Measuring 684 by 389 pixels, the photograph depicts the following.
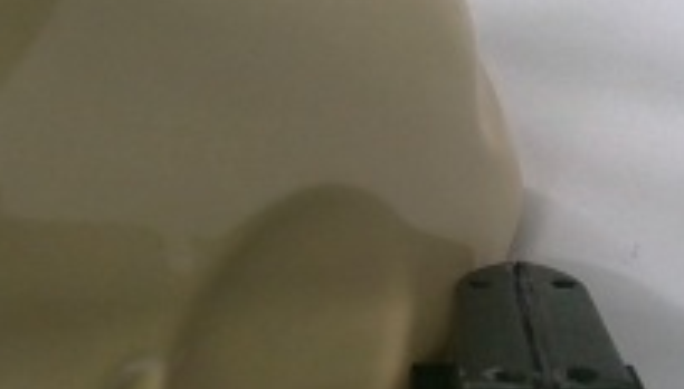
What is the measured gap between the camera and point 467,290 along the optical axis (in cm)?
9.3

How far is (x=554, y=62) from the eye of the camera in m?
0.134

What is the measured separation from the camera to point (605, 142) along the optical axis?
122 millimetres

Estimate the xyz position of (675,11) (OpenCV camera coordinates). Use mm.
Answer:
(59, -33, 126)

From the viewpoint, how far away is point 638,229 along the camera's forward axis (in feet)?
0.373

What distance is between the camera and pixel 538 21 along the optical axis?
5.47 inches

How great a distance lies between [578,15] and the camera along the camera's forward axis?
13.5 cm

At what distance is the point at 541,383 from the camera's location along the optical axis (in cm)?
7.1

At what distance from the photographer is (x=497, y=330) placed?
3.23 inches

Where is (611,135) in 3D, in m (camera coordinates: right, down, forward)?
(0.047, -0.010, 0.122)

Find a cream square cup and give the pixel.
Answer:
(62, 202)
